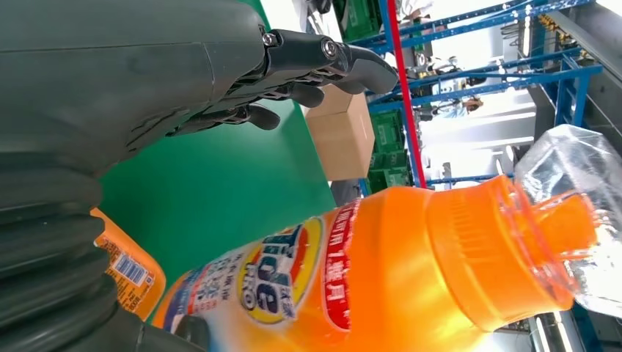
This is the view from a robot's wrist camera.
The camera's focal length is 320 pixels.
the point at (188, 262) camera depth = 16in
